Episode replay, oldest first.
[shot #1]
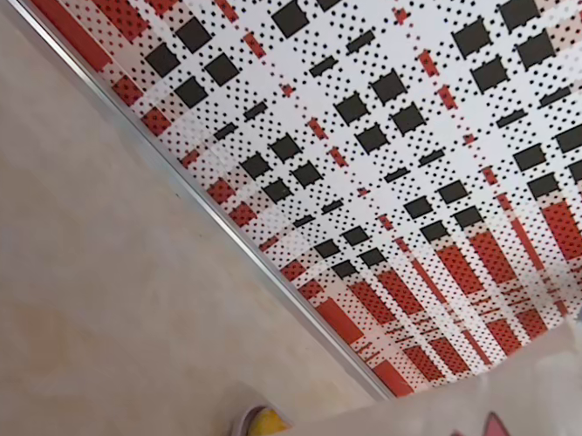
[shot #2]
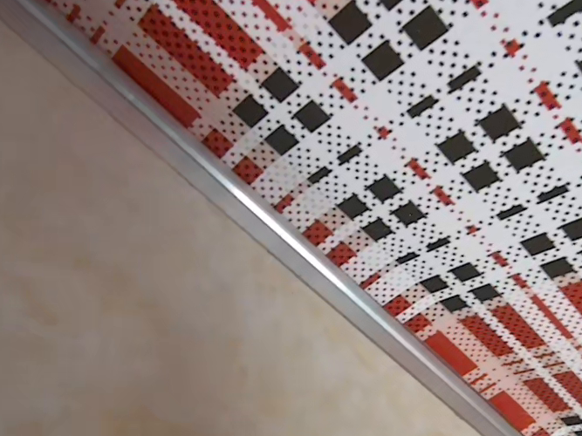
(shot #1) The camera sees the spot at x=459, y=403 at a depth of 12 cm.
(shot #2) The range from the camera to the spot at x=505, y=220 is 46 cm.
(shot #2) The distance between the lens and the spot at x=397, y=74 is 40 cm.
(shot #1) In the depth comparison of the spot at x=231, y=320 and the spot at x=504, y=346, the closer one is the spot at x=231, y=320.
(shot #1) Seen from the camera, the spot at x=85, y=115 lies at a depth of 44 cm.
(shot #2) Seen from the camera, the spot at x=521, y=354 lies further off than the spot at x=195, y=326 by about 19 cm.
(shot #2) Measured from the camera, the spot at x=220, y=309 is 40 cm away.
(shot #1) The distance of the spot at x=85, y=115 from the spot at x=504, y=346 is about 47 cm.
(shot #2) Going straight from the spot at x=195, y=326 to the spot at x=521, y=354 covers 35 cm.
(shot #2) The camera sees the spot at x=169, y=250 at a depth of 39 cm.
